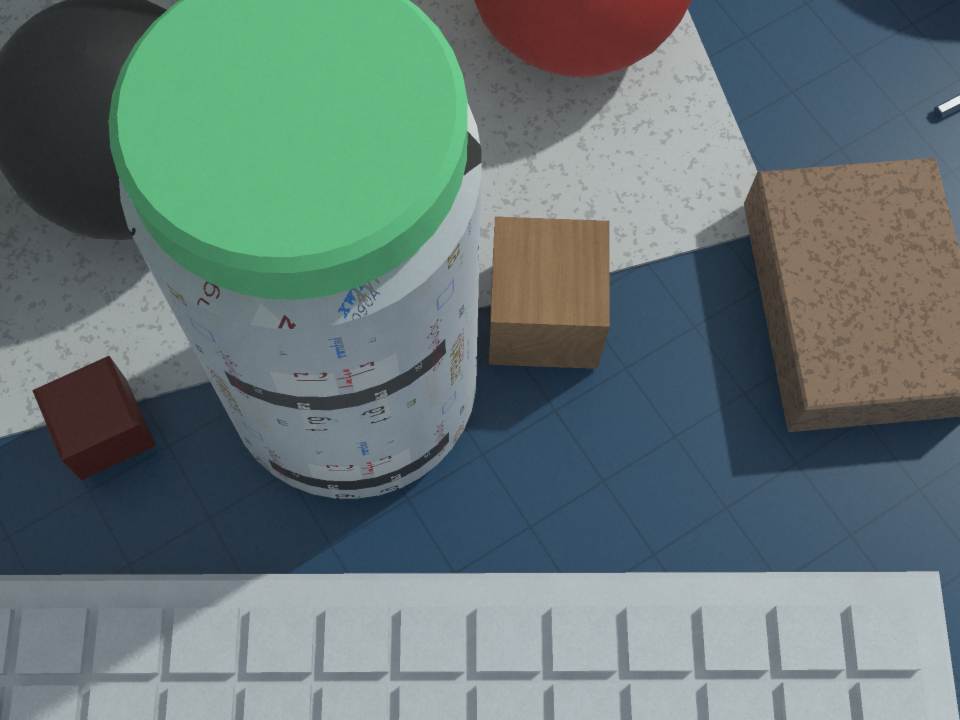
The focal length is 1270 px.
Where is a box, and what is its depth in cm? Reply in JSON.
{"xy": [859, 292], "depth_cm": 34.7}
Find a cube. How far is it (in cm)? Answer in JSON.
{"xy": [93, 418], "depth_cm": 33.0}
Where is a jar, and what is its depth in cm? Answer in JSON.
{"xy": [312, 226], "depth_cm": 21.4}
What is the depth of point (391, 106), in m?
0.223
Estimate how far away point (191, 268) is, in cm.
22.3
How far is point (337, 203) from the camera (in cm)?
21.6
